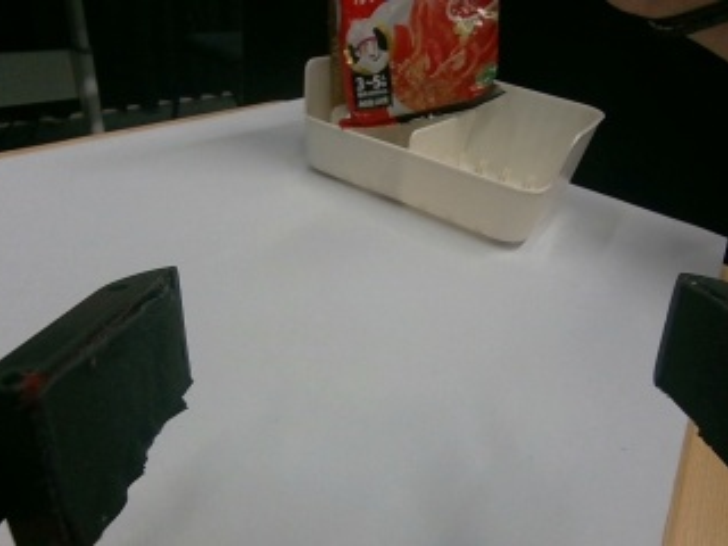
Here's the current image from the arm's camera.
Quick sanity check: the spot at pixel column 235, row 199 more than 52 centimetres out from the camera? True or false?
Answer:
False.
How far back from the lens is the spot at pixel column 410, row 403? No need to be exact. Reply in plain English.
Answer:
Around 24 centimetres.
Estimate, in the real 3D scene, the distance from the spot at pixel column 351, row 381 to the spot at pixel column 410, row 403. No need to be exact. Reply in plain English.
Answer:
3 centimetres
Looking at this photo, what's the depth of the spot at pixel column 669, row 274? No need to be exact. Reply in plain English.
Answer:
Depth: 39 centimetres.
